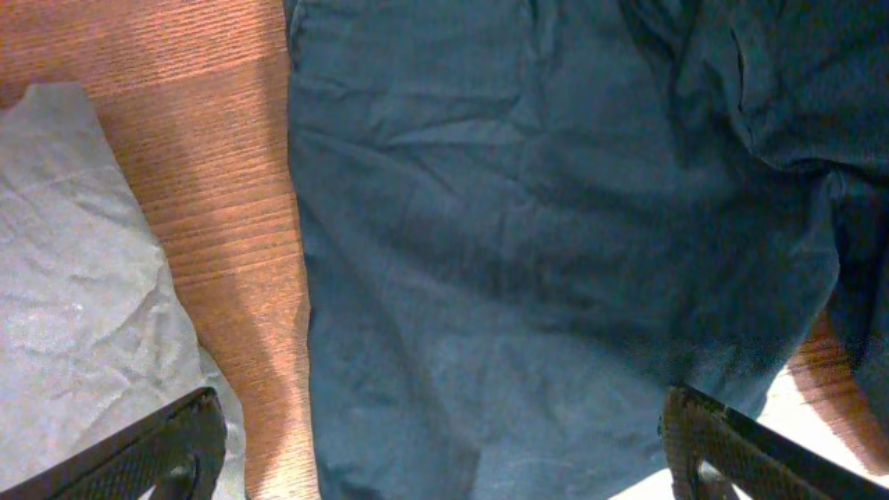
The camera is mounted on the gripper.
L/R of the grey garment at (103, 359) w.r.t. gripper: left
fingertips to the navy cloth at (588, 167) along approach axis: 167 millimetres
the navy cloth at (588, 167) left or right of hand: right
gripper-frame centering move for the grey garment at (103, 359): 164 millimetres left; 69 millimetres down
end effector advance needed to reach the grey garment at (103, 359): 99 millimetres
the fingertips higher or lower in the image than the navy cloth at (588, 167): lower
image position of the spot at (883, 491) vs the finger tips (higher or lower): lower
